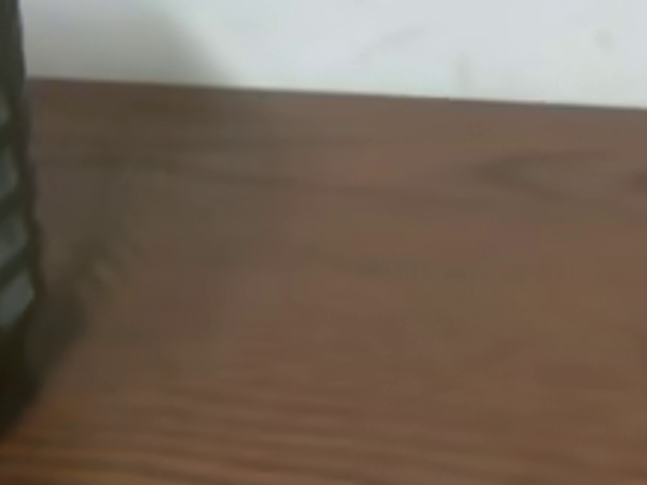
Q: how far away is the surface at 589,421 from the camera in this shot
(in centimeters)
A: 35.1
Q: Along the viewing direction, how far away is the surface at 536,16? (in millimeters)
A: 579
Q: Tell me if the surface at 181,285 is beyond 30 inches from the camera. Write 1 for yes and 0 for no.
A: 0
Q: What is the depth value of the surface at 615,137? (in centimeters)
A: 55.5
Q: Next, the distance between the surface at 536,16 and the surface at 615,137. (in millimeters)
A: 91
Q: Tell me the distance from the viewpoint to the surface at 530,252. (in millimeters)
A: 456
